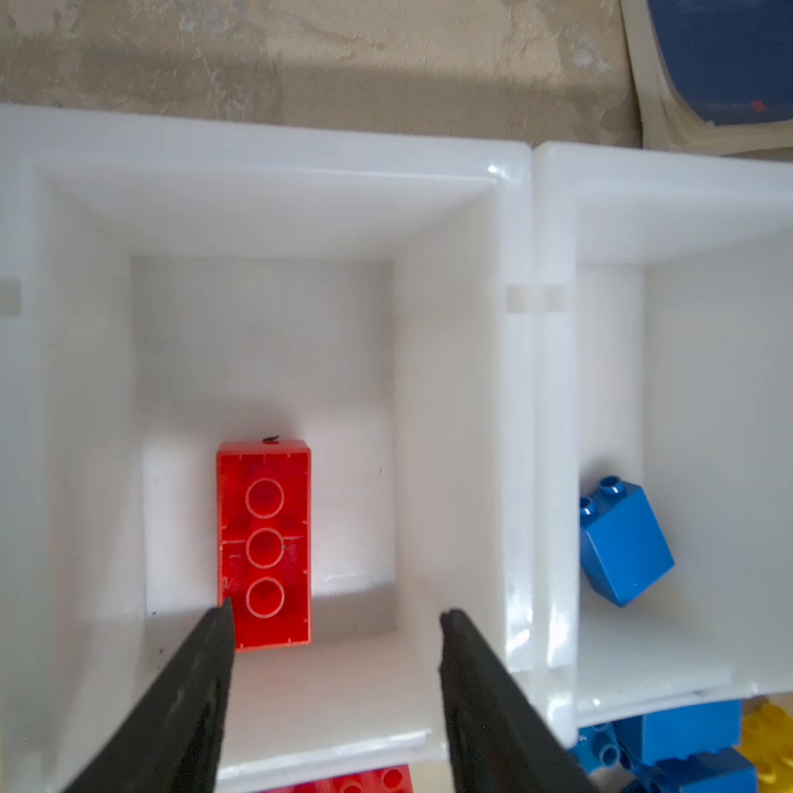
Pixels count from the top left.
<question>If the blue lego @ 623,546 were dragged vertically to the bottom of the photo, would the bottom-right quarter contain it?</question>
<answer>yes</answer>
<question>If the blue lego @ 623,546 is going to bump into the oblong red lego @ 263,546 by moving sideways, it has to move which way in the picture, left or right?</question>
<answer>left</answer>
